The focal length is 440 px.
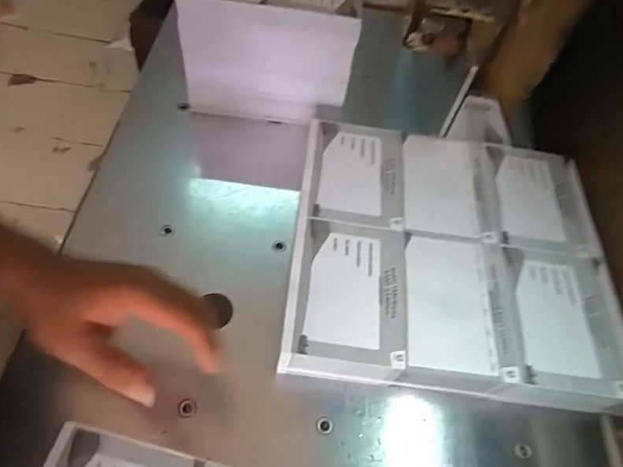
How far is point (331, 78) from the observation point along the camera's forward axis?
577 mm

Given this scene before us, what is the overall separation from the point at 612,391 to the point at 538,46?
1.242 ft

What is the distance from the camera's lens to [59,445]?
372 millimetres

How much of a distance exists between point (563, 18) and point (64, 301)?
561 millimetres

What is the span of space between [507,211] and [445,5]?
9.91 inches

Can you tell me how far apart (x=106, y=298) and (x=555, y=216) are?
1.621 ft

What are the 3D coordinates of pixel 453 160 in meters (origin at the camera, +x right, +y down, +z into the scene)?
(0.179, -0.093, 0.563)

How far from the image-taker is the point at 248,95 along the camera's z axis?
601 millimetres

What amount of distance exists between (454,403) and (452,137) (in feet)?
1.062

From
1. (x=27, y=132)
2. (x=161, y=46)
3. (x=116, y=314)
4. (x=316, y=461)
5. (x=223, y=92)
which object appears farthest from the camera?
(x=27, y=132)

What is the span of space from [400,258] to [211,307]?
21.3 centimetres

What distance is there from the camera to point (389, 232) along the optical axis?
1.616 ft

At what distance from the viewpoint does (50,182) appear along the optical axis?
5.360 ft

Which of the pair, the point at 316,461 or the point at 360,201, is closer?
the point at 316,461

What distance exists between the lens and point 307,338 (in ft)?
1.358

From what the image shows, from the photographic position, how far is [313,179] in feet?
1.704

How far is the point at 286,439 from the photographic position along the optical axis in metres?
0.434

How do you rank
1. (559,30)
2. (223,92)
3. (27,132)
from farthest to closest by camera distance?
(27,132)
(223,92)
(559,30)

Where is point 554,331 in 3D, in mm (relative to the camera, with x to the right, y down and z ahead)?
(244, 99, 450)

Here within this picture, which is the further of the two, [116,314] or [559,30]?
[559,30]

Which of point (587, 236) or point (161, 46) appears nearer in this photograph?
point (587, 236)

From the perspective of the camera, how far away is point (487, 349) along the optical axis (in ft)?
1.417

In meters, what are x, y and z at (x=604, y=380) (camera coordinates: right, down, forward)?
(0.281, 0.141, 0.431)
